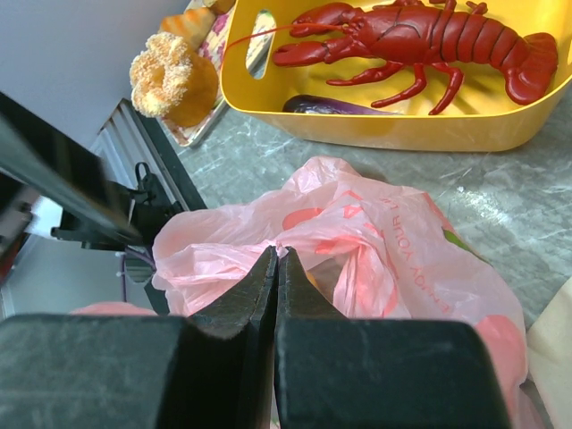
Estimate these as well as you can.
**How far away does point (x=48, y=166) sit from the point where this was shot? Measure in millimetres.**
~137mm

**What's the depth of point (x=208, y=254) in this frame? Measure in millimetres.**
~207mm

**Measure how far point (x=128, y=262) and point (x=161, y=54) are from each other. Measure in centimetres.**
~33cm

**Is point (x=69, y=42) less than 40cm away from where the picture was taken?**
No

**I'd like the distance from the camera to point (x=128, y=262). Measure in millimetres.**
~572mm

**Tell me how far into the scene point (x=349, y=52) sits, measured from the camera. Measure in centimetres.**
~36cm

